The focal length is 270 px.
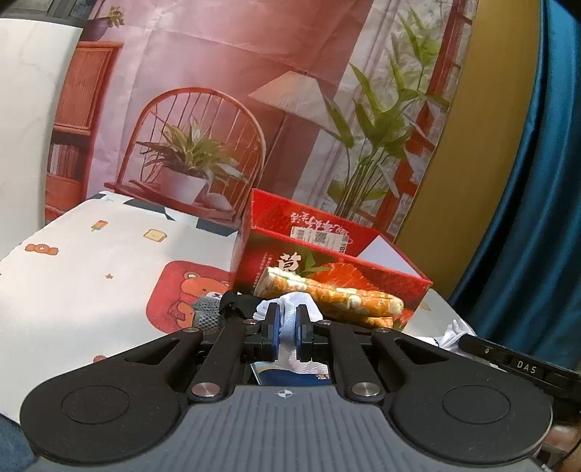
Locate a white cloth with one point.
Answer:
(294,309)

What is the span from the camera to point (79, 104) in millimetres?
555

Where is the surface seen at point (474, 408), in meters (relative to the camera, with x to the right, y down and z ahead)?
(0.044, 0.039, 0.043)

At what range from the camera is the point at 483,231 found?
0.750 metres

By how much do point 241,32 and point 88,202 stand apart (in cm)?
57.8

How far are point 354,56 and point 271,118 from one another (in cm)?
31.3

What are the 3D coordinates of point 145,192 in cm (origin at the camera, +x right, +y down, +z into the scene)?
(-41.6, -14.6, 71.2)

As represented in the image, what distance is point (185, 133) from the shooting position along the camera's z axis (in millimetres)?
663

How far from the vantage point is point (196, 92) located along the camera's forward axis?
24.39 inches

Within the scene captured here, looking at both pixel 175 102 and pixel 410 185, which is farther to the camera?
pixel 410 185

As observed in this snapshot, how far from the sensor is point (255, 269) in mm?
340

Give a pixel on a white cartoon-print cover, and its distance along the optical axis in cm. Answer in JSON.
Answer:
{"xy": [90, 261], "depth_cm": 31.9}

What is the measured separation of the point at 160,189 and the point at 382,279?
645 millimetres

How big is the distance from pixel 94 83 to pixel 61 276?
0.643m

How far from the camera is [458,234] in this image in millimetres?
780

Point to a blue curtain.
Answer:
[526,217]

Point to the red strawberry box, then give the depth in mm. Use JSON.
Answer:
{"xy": [326, 250], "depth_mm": 342}

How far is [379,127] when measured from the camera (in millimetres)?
722

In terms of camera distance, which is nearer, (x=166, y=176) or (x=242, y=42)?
(x=242, y=42)

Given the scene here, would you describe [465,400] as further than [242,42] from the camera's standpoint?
No

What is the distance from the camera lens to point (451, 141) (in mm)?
722

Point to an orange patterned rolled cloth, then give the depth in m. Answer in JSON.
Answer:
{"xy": [326, 294], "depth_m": 0.283}

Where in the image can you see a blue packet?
(290,378)
